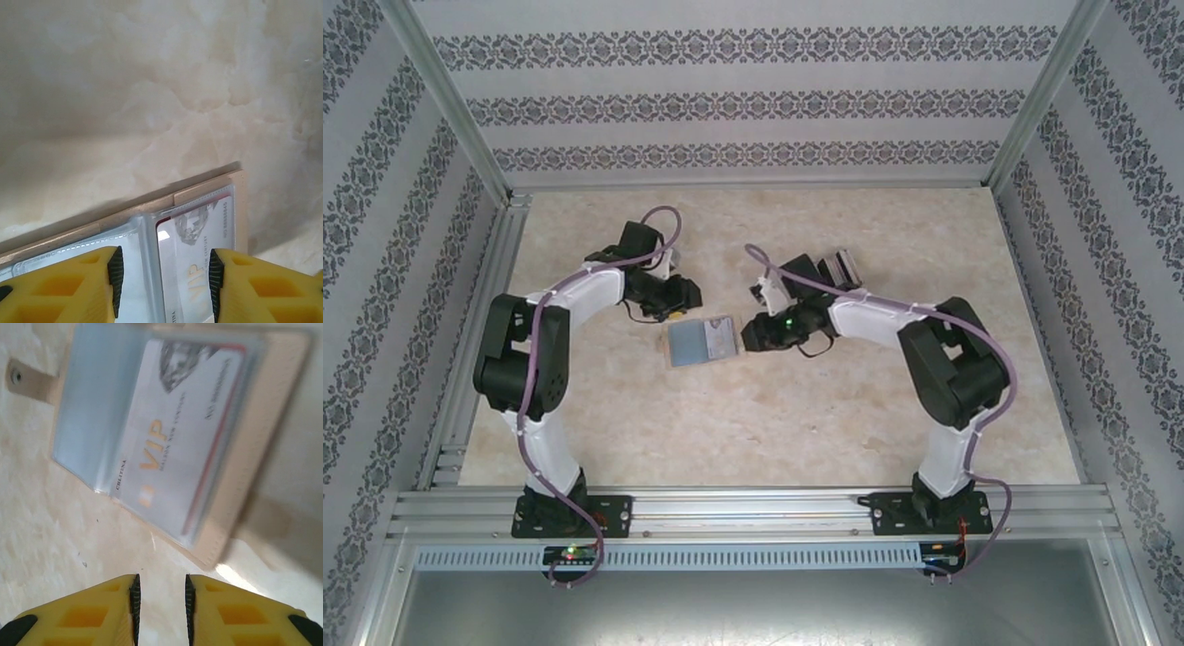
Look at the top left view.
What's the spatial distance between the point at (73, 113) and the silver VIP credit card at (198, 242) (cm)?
Around 10 centimetres.
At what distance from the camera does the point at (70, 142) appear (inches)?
Around 5 inches.
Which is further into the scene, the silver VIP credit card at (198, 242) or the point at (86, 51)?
The silver VIP credit card at (198, 242).
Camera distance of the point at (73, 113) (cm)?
Around 11 centimetres.
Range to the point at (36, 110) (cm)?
Around 11 centimetres.
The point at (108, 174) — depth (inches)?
Around 5 inches.
